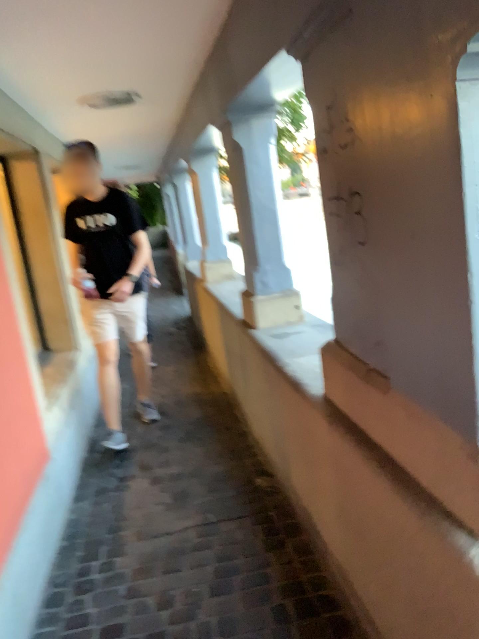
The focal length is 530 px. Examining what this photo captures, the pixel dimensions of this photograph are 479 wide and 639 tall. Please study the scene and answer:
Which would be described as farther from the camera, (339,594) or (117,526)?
(117,526)

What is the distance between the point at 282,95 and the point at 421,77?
5.20 feet

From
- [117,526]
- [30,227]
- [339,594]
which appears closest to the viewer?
[339,594]

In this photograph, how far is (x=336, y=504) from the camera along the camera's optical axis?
1.70 meters

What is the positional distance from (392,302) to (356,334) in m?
0.31

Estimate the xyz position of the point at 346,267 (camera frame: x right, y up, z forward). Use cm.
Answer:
(31, 13, 151)

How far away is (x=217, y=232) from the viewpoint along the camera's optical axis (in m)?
4.58

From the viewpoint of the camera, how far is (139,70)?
2.78 metres

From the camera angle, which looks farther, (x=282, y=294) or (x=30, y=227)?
(x=30, y=227)

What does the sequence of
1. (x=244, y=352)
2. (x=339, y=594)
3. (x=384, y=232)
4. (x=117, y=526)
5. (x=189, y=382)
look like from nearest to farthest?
(x=384, y=232) < (x=339, y=594) < (x=117, y=526) < (x=244, y=352) < (x=189, y=382)

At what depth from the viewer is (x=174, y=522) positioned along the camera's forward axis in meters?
2.39

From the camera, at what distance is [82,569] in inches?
84.6

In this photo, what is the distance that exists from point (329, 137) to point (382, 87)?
1.24 feet

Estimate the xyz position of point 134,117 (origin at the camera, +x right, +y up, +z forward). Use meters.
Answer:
(-0.77, 1.45, 3.98)

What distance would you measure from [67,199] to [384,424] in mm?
3110

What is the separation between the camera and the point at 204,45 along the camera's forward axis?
8.36 feet

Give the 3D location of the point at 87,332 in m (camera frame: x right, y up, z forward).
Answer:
(-0.94, -0.12, 3.34)

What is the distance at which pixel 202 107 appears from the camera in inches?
120

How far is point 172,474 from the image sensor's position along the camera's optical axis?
9.30ft

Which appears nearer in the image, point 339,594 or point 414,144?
point 414,144

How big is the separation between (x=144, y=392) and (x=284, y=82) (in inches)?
93.9

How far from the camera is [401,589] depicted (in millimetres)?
1304

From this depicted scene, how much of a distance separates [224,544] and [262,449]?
0.70 m
